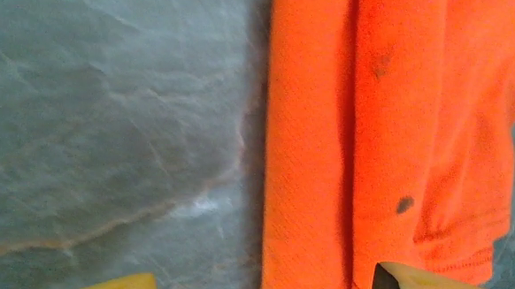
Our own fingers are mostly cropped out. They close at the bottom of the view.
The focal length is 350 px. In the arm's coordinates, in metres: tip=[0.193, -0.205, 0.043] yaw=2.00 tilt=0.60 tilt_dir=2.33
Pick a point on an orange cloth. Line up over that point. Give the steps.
Orange cloth: at (408, 63)
Where the gripper would land: (210, 229)
Gap right in the picture ≈ 0.060 m
Gap up in the picture ≈ 0.056 m
Picture right, in the arm's axes = (cos(yaw), sin(yaw)) = (cos(2.00), sin(2.00)) = (-0.416, 0.909)
Picture up, in the arm's axes = (-sin(yaw), cos(yaw)) = (-0.909, -0.416)
Move = gap right × picture right + gap up × picture up = 0.060 × (-0.416, 0.909) + 0.056 × (-0.909, -0.416) = (-0.076, 0.031) m
Target = tip + move = (0.193, -0.205) + (-0.076, 0.031) = (0.117, -0.174) m
Distance to move = √((-0.076)² + 0.031²) = 0.082 m
Lined up to begin with (within 0.02 m)? 0.082 ≥ 0.02, so no
